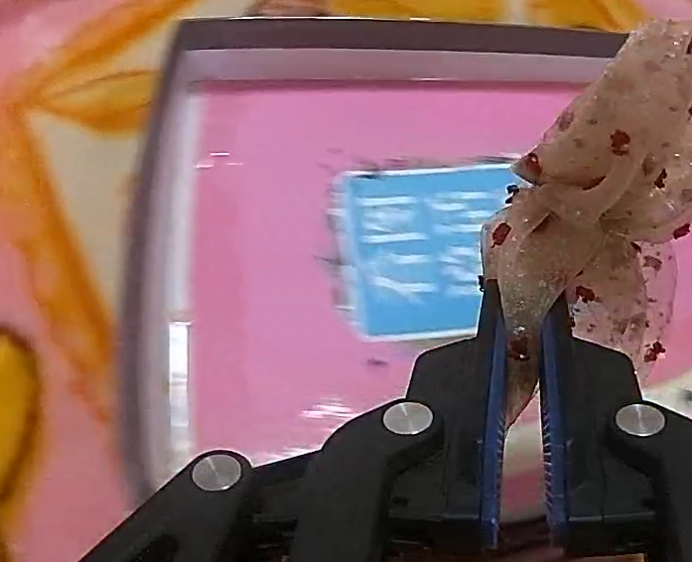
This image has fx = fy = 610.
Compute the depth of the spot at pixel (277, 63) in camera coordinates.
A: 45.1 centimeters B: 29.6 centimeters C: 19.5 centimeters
B
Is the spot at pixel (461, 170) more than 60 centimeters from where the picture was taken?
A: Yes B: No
B
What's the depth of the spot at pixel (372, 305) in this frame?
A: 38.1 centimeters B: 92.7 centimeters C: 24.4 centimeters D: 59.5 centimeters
C
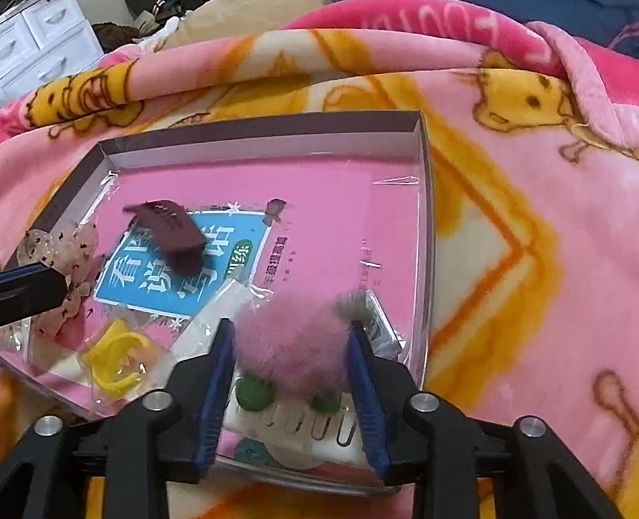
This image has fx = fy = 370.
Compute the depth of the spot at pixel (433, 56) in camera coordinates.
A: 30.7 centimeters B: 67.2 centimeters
A
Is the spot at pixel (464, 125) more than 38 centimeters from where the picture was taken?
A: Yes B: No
B
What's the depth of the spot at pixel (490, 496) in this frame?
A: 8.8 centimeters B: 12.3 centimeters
B
